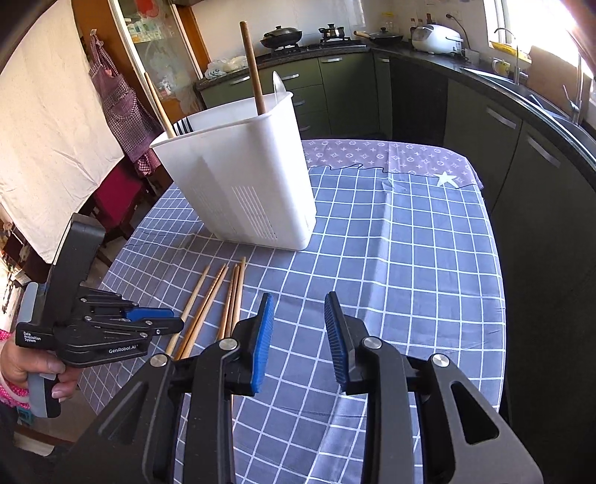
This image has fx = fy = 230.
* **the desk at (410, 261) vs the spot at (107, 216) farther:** the spot at (107, 216)
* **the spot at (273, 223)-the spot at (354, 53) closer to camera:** the spot at (273, 223)
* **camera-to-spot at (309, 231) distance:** 250 millimeters
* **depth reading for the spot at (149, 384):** 52 millimeters
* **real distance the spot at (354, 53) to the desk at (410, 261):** 1643 millimeters
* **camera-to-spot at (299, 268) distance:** 245 millimeters
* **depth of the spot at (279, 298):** 229 millimeters
